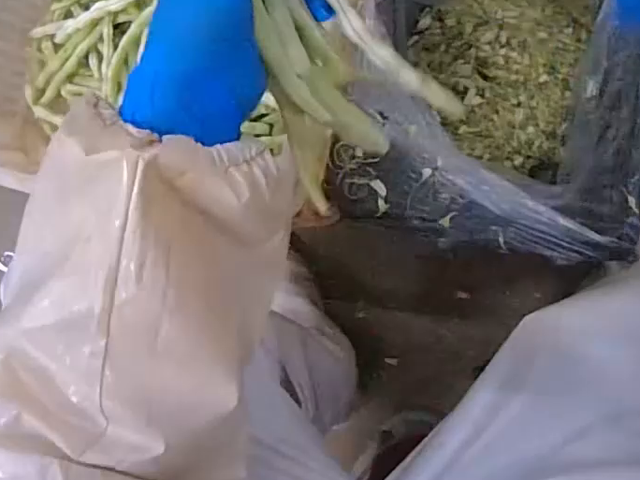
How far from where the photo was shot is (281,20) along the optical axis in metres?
0.265

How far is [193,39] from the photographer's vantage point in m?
0.229

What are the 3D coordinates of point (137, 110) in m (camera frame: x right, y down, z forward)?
(-0.079, -0.054, 0.234)

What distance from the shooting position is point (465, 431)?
388mm

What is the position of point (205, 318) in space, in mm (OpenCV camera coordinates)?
(-52, 36, 257)

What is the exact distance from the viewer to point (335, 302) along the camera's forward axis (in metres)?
0.767

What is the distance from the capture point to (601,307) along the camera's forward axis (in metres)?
0.388

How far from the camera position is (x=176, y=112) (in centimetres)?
23.4

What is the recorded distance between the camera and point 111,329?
236mm

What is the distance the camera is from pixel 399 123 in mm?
499

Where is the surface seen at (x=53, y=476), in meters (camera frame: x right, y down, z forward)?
(-0.131, 0.117, 0.242)

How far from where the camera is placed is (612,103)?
20.34 inches
